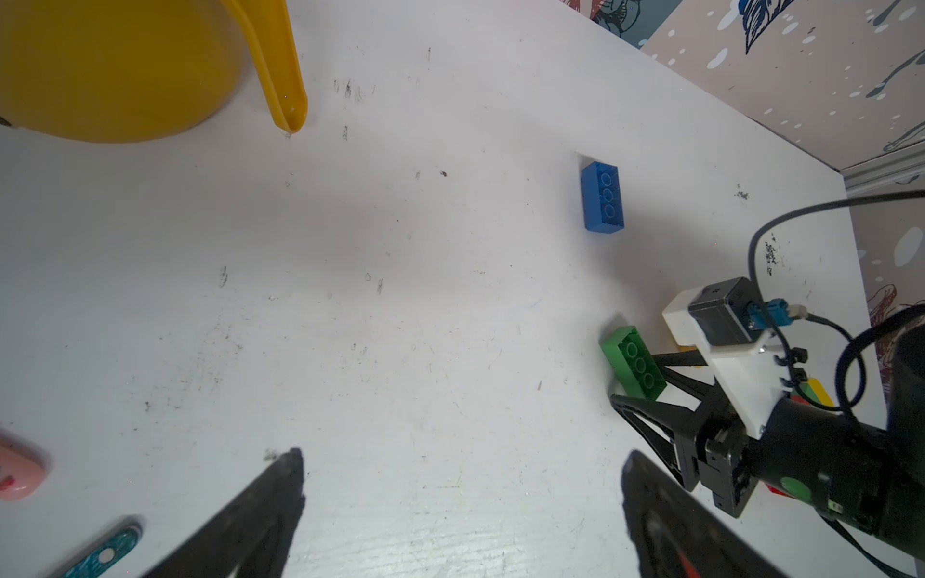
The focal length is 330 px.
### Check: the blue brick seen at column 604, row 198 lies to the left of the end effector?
No

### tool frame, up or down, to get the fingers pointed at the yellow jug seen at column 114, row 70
Up

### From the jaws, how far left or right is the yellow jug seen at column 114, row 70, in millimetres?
Left 160 millimetres

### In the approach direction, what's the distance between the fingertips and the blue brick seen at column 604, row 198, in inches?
10.3 inches

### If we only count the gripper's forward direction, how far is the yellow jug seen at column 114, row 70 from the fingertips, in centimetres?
11.2 centimetres

